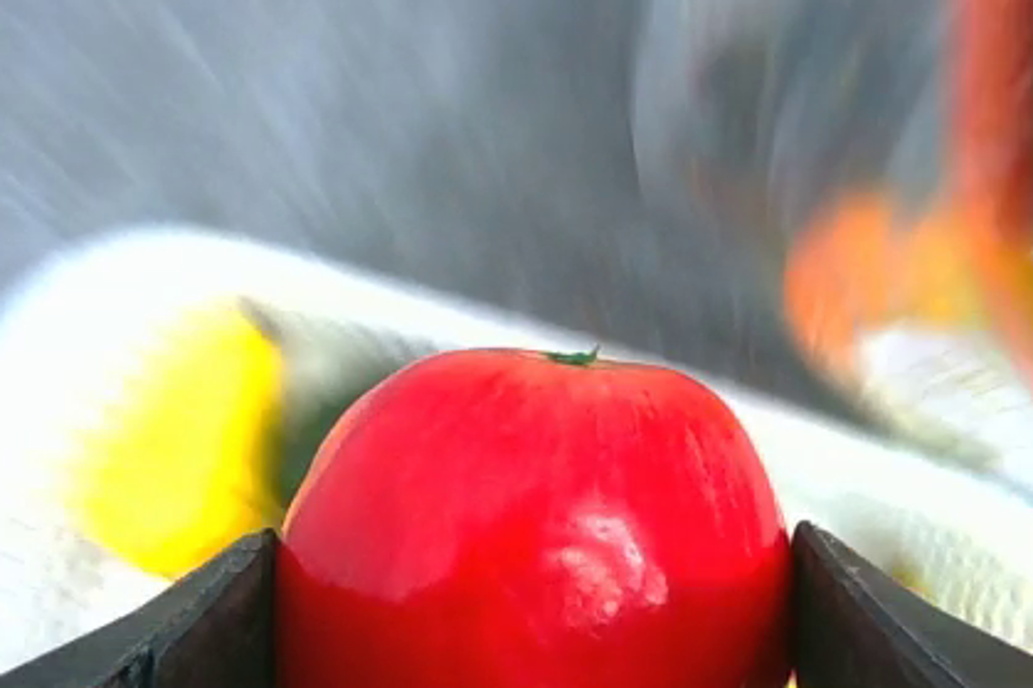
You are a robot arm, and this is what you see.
1. Any idea how wide the knobbly yellow pear-shaped fruit at (173, 477) is (millimeters)? No need to be exact.
65 millimeters
